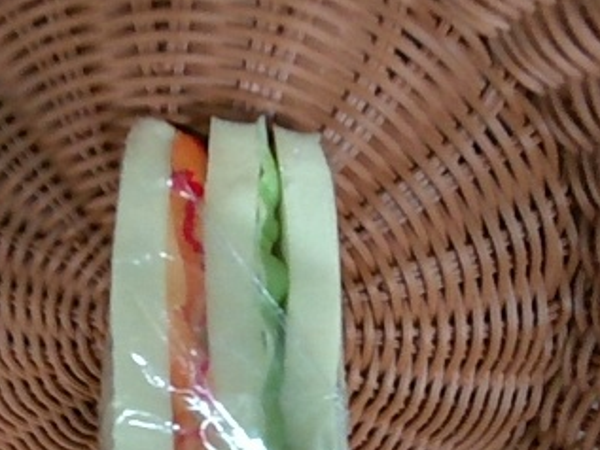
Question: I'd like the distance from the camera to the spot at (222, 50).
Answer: 184 millimetres

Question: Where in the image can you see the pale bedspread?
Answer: No pale bedspread visible

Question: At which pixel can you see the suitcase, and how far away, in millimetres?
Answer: Suitcase not visible

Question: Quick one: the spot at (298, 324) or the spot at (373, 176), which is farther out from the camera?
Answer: The spot at (373, 176)

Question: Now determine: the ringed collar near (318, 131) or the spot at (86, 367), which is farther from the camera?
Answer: Ringed collar not found

